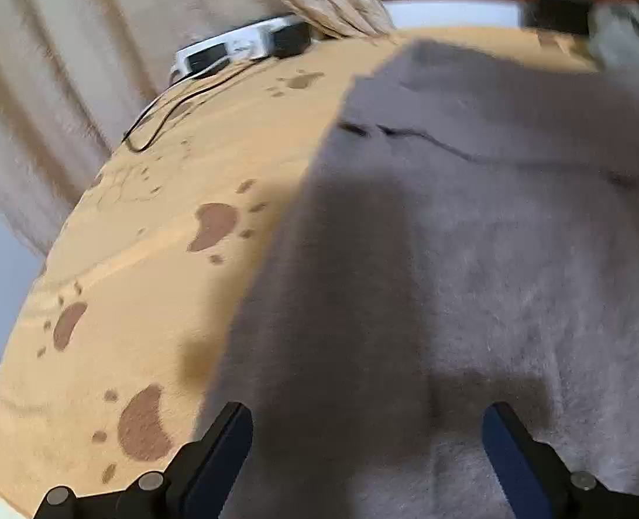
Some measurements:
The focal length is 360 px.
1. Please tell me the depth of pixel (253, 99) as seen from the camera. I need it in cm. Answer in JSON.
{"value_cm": 35.8}
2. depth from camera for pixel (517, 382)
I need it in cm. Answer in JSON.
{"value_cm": 11.6}
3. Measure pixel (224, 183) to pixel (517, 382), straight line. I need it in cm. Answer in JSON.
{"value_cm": 23.1}
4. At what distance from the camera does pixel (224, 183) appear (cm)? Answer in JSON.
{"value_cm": 26.1}
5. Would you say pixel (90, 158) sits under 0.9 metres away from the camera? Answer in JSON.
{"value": true}
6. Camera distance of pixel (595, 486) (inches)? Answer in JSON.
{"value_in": 2.0}
